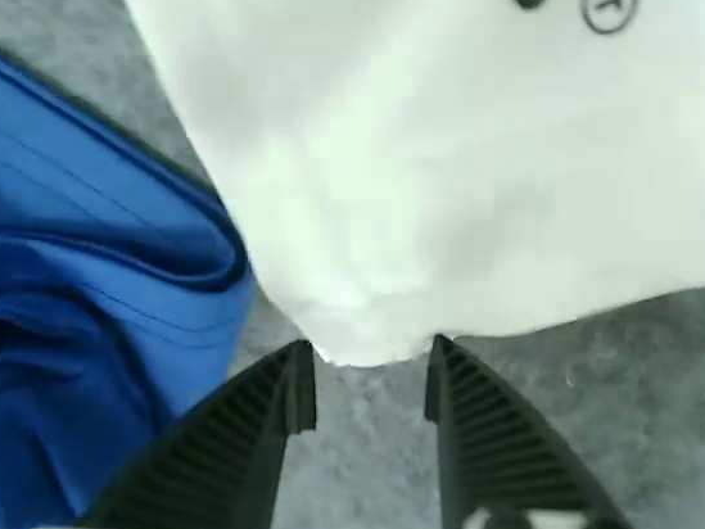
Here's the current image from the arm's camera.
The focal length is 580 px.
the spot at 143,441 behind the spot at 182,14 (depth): 2.4 cm
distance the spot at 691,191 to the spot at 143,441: 13.7 cm
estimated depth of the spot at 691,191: 12.8 cm
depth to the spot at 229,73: 11.8 cm
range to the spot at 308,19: 11.3 cm
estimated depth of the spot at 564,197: 12.6 cm
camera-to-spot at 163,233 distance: 13.2 cm
